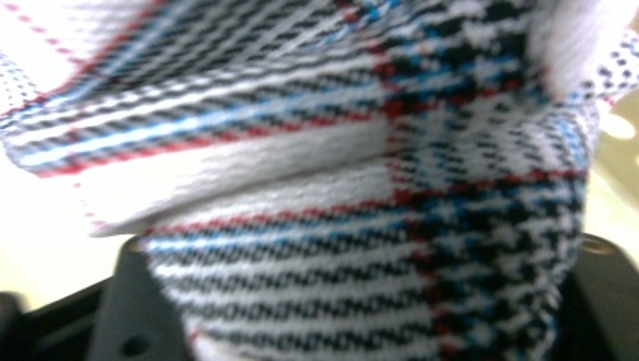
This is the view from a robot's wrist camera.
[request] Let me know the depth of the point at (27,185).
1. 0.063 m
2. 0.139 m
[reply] 2
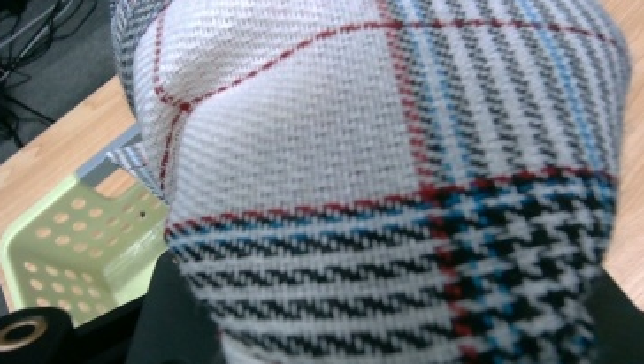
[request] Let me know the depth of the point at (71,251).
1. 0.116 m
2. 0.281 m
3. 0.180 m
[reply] 2
